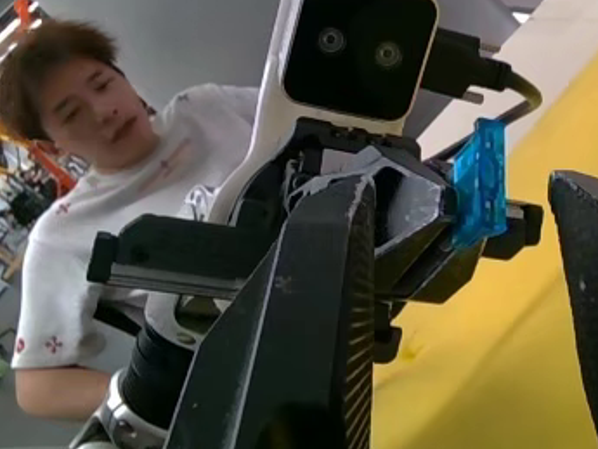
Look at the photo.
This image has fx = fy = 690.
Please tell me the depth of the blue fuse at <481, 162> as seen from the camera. The depth is 10.4cm.
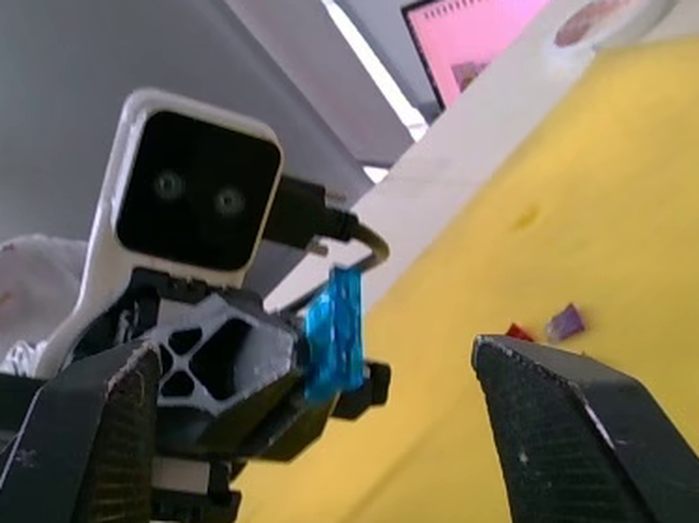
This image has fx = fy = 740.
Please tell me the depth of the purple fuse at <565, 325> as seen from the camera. The depth is 36.4cm.
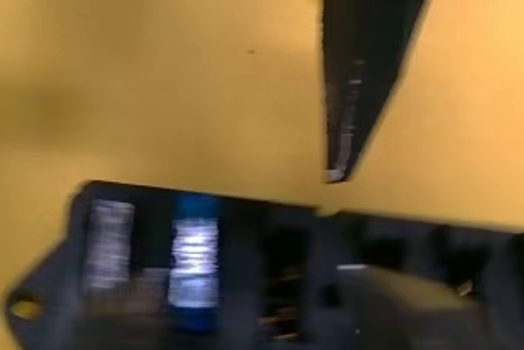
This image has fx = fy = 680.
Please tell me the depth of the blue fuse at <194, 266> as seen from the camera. The depth is 11.5cm.
